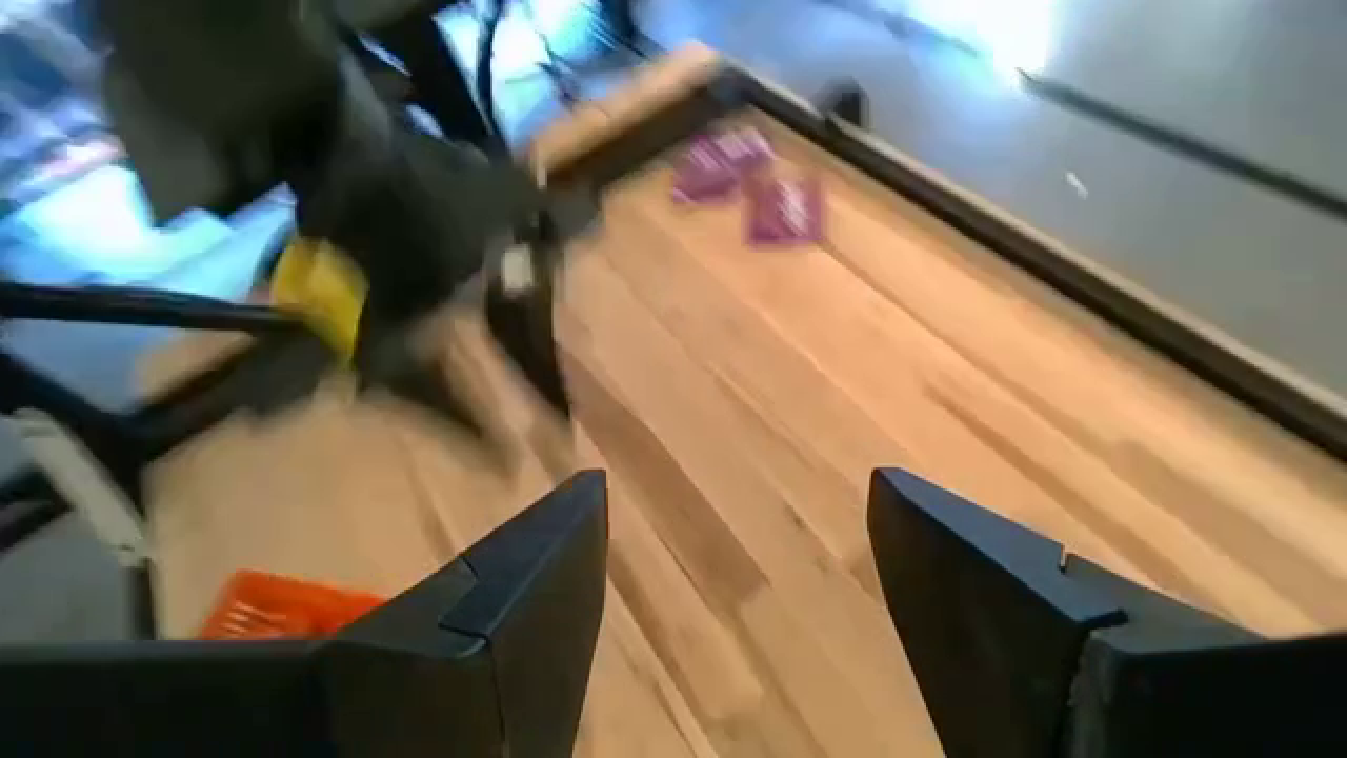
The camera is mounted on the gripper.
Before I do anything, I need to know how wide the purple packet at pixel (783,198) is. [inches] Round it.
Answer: It's about 3in across.
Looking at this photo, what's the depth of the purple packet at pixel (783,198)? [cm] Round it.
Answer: Its depth is about 66cm.
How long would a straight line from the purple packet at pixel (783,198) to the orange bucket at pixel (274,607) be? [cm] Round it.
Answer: Somewhere around 54cm.
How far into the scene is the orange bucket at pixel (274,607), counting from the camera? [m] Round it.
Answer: Somewhere near 0.47m.
